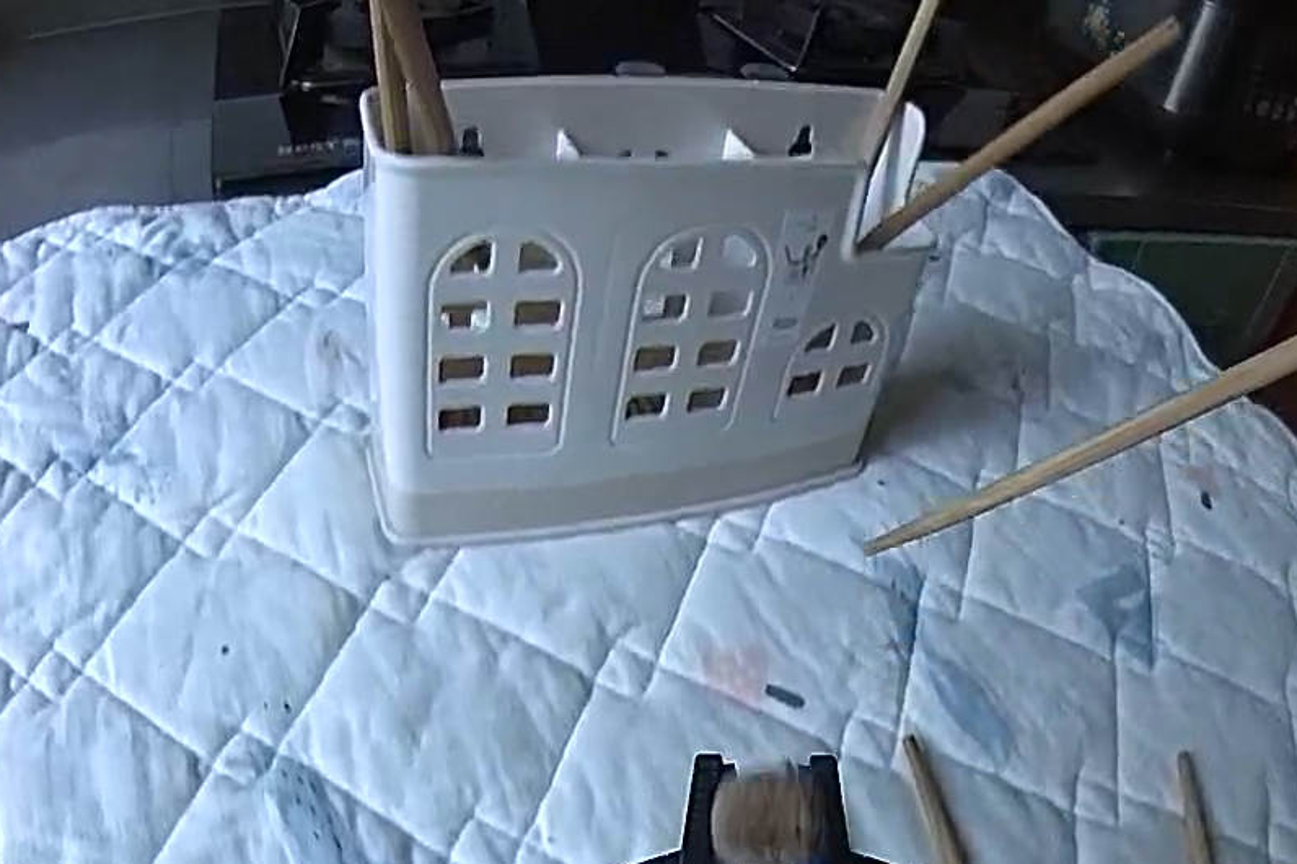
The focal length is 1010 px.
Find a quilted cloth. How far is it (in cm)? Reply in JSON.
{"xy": [269, 716], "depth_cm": 27.2}
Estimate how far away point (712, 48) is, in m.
0.871
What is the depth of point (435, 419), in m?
0.303
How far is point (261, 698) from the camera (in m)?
0.276
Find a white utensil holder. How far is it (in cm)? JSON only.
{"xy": [631, 328], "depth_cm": 30.4}
